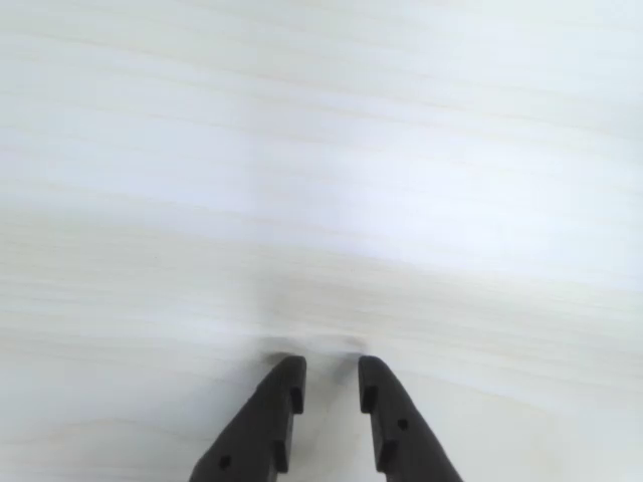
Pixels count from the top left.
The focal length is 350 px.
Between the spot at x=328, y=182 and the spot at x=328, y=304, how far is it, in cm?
4.5 cm.
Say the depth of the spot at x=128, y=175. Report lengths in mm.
124 mm.
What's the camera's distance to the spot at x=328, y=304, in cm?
12.7 cm.
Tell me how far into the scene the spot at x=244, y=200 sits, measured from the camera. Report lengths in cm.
12.6 cm.
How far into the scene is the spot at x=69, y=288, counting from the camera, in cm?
12.5 cm.
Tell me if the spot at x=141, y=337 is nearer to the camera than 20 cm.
Yep.
